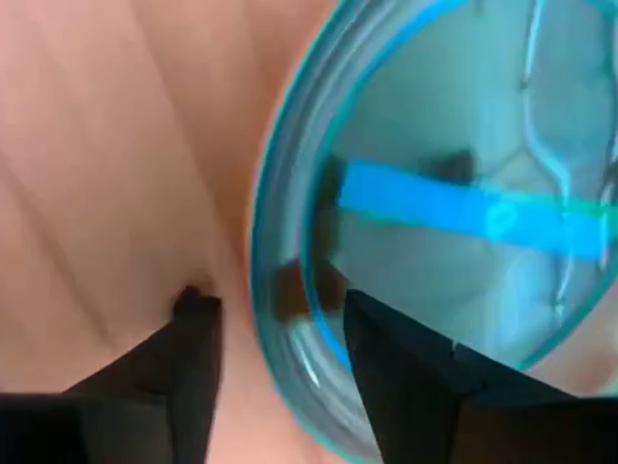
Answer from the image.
**Question:** Estimate how far from the lens the small translucent blue plate at column 458, row 154 is. Give it in mm. Answer in JSON.
**Answer:** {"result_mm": 113}

**Question:** left/right + up/down from the tool axis to the small translucent blue plate at column 458, row 154
Give it in mm. Answer in JSON. Count right and up as positive.
**Answer:** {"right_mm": 46, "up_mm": 36}

